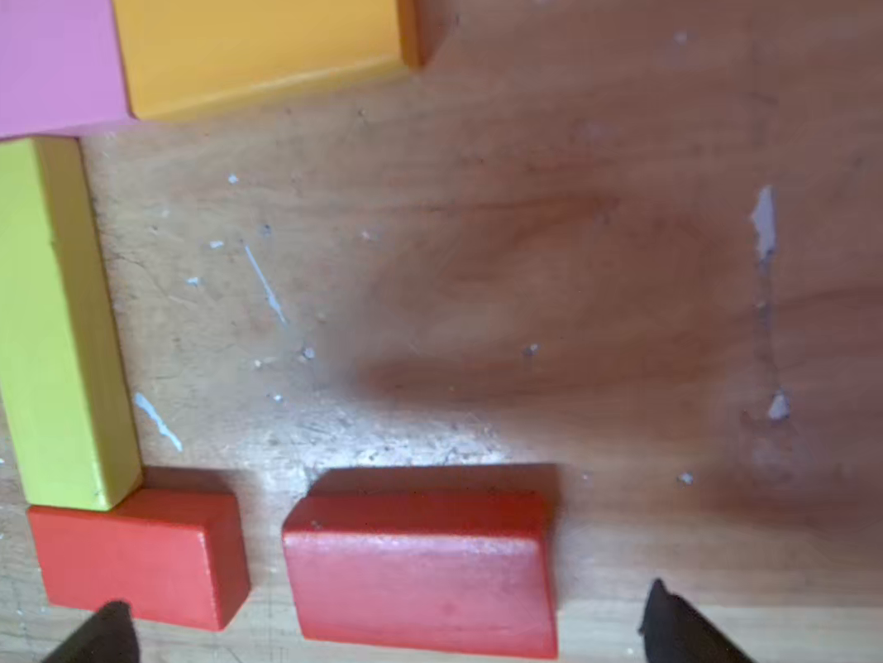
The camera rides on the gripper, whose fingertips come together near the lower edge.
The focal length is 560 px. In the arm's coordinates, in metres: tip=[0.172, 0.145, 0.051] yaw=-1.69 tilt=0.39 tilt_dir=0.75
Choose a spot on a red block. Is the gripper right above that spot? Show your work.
Red block: at (411, 569)
Spot straight below the gripper: (437, 535)
Offset right in the picture ≈ -0.006 m
Offset up in the picture ≈ -0.009 m
Picture right, in the arm's axes = (cos(yaw), sin(yaw)) = (cos(-1.69), sin(-1.69)) = (-0.119, -0.993)
Picture up, in the arm's axes = (-sin(yaw), cos(yaw)) = (0.993, -0.119)
Move = offset right × picture right + offset up × picture up = -0.006 × (-0.119, -0.993) + (-0.009) × (0.993, -0.119) = (-0.008, 0.007) m
Target = tip + move = (0.172, 0.145) + (-0.008, 0.007) = (0.164, 0.152) m
Length of the move = √((-0.008)² + 0.007²) = 0.011 m
Lined up (within 0.02 m)? 0.011 < 0.02, so yes
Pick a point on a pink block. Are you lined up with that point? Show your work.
Pink block: at (19, 52)
Spot straight below the gripper: (437, 535)
Offset right in the picture ≈ -0.099 m
Offset up in the picture ≈ 0.097 m
Picture right, in the arm's axes = (cos(yaw), sin(yaw)) = (cos(-1.69), sin(-1.69)) = (-0.119, -0.993)
Picture up, in the arm's axes = (-sin(yaw), cos(yaw)) = (0.993, -0.119)
Move = offset right × picture right + offset up × picture up = -0.099 × (-0.119, -0.993) + 0.097 × (0.993, -0.119) = (0.108, 0.087) m
Target = tip + move = (0.172, 0.145) + (0.108, 0.087) = (0.280, 0.232) m
Length of the move = √(0.108² + 0.087²) = 0.139 m
Lined up (within 0.02 m)? 0.139 ≥ 0.02, so no
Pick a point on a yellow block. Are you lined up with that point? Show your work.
Yellow block: at (268, 7)
Spot straight below the gripper: (437, 535)
Offset right in the picture ≈ -0.035 m
Offset up in the picture ≈ 0.102 m
Picture right, in the arm's axes = (cos(yaw), sin(yaw)) = (cos(-1.69), sin(-1.69)) = (-0.119, -0.993)
Picture up, in the arm's axes = (-sin(yaw), cos(yaw)) = (0.993, -0.119)
Move = offset right × picture right + offset up × picture up = -0.035 × (-0.119, -0.993) + 0.102 × (0.993, -0.119) = (0.105, 0.023) m
Target = tip + move = (0.172, 0.145) + (0.105, 0.023) = (0.277, 0.168) m
Length of the move = √(0.105² + 0.023²) = 0.107 m
Lined up (within 0.02 m)? 0.107 ≥ 0.02, so no
